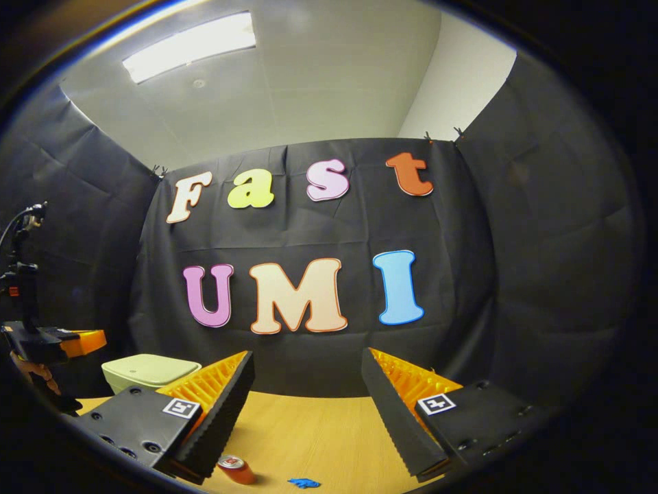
- the depth at point [401, 291]? [centimeters] No need to be exact. Spell it out.
- seventy-four centimetres
- Given point [299, 407] and point [234, 127], return the one closer to the camera.
- point [299, 407]
- Roughly how much farther back than point [472, 348] is point [325, 121]? [centimeters] No need to be exact. Spell it out.
- one hundred fifty-four centimetres
